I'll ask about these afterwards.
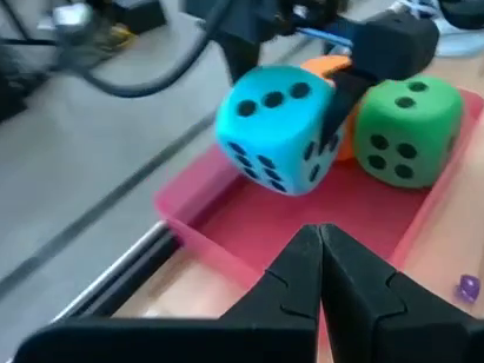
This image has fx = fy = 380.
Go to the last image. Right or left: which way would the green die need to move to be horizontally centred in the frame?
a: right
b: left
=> b
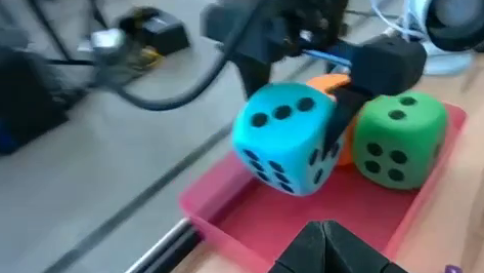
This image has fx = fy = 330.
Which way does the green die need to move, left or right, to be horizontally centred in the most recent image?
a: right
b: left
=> b
